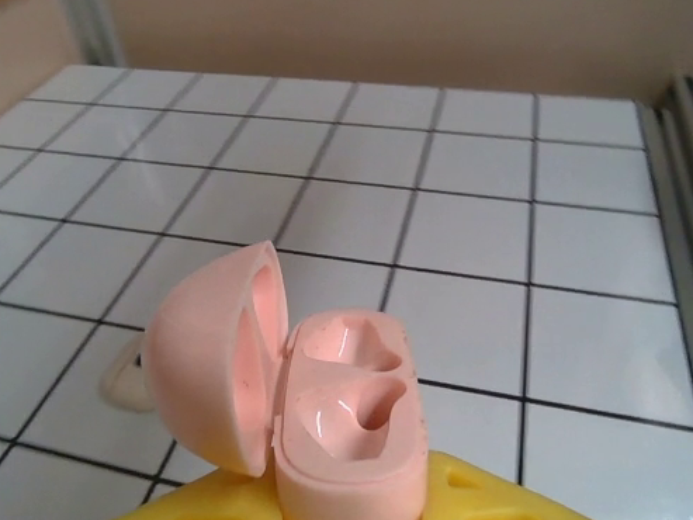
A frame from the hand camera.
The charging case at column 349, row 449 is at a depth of 3 in.
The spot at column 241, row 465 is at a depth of 3 in.
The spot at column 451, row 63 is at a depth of 27 in.
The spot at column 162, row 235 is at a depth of 19 in.
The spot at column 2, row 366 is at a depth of 15 in.
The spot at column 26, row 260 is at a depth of 18 in.
